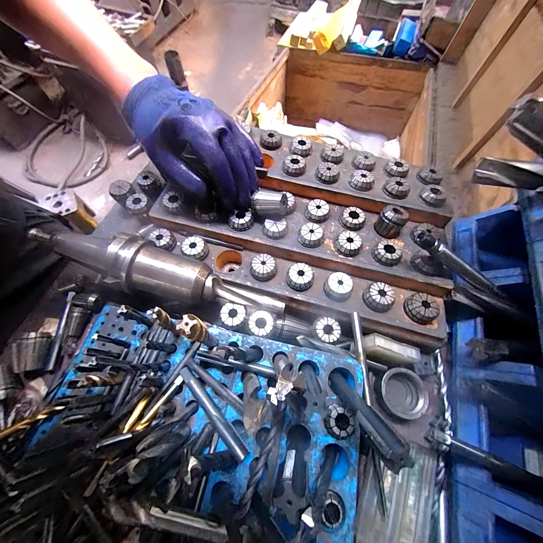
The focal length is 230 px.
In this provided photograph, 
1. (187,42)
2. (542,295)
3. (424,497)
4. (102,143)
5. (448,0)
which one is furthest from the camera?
(187,42)

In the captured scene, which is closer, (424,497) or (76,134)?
(424,497)

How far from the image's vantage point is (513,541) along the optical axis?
178mm

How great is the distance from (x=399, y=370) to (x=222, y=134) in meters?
0.319

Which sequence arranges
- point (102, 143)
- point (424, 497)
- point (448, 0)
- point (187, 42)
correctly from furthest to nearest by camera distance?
point (187, 42)
point (102, 143)
point (448, 0)
point (424, 497)

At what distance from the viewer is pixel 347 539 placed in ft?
0.576

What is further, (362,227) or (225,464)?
(362,227)

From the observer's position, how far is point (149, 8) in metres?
1.620

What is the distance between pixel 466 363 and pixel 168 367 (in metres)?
0.319

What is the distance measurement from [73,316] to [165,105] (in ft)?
0.841

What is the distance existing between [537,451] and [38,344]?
53.3 centimetres

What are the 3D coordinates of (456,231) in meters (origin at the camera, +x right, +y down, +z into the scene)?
(0.265, -0.058, 0.332)

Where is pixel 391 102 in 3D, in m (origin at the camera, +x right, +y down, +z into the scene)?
(0.483, -0.679, 0.932)

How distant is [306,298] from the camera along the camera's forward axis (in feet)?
0.878

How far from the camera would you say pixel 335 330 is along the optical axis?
10.08 inches

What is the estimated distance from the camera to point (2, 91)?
1.254 m

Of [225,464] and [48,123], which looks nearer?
[225,464]

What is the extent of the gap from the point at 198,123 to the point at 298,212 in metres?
0.149

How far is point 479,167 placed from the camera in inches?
8.83

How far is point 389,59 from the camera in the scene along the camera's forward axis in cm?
82.3

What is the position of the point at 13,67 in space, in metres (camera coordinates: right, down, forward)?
(-1.420, -1.126, 1.280)

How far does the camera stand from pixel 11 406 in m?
0.243

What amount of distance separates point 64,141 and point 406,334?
2.186 m
